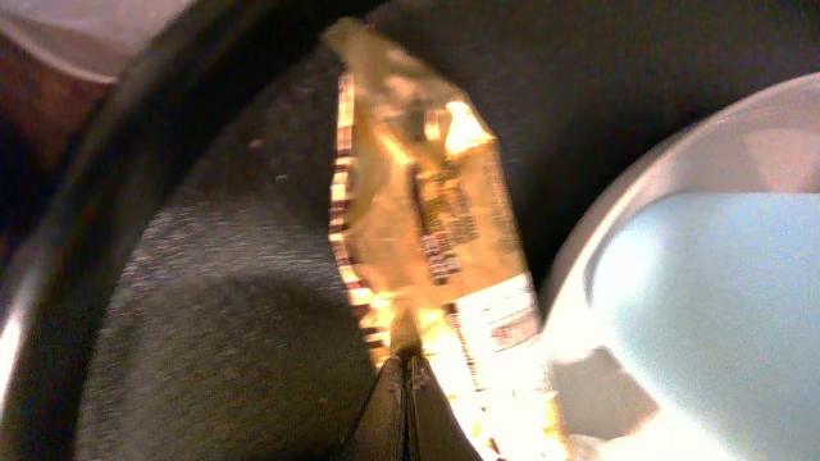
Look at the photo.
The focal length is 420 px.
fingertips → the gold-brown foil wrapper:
3 centimetres.
